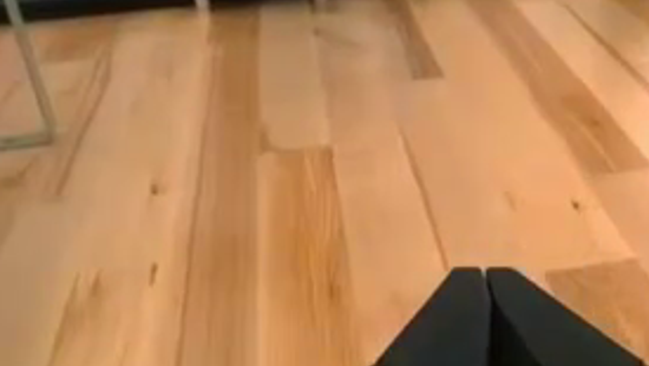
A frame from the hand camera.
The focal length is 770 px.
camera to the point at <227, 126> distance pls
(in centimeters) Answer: 52.0 centimeters
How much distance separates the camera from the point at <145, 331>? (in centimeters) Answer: 35.6 centimeters
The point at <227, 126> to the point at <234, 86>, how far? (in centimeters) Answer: 6.5 centimeters
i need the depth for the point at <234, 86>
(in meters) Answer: 0.576 meters
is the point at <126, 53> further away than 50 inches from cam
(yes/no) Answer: no
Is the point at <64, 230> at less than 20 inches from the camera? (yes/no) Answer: yes
